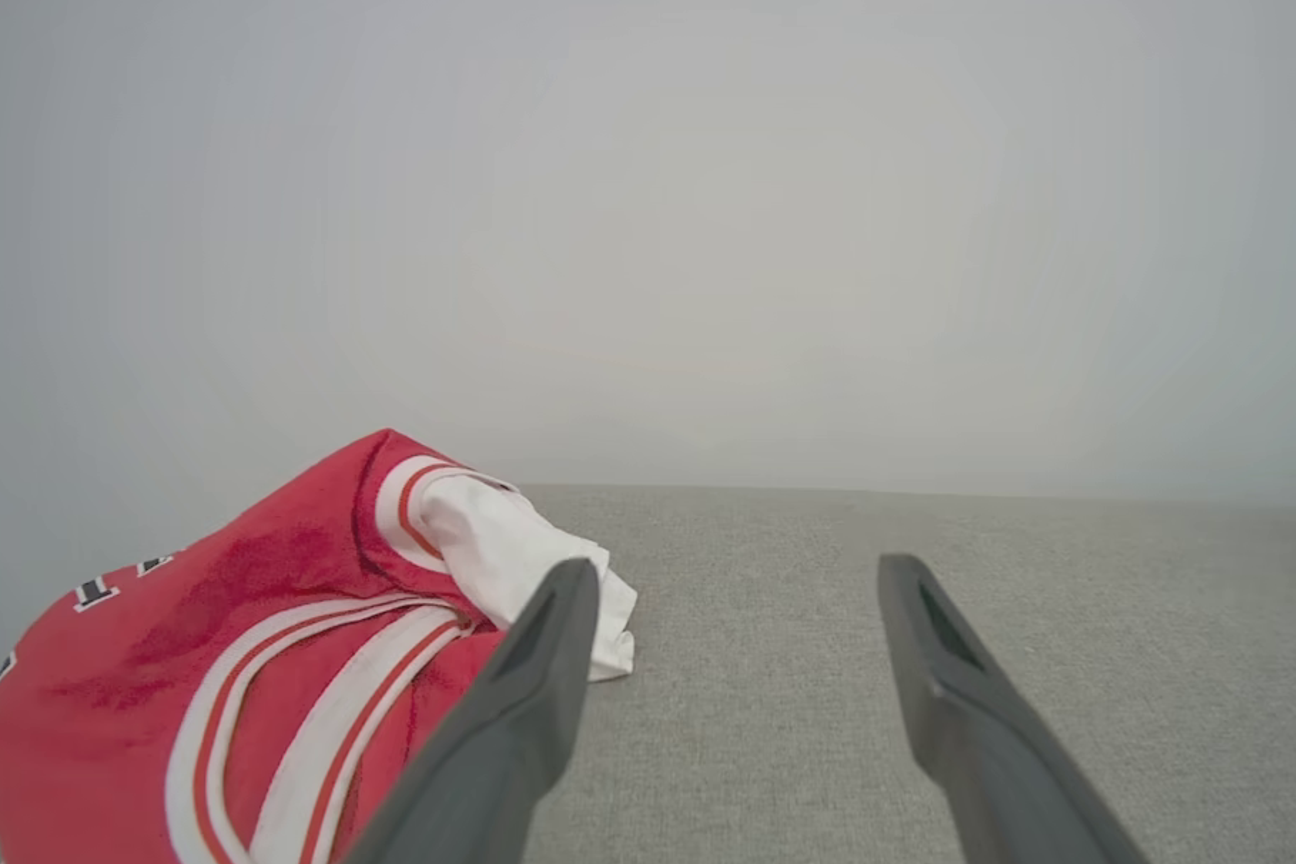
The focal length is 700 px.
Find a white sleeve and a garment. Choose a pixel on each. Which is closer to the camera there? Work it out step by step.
White sleeve: pixel (501, 546), depth ≈ 28.4 cm
Garment: pixel (228, 689), depth ≈ 23.4 cm
Comparison: 23.4 < 28.4
Closer to the camera: garment
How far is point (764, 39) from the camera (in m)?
0.466
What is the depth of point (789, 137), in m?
0.496
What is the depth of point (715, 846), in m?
0.233
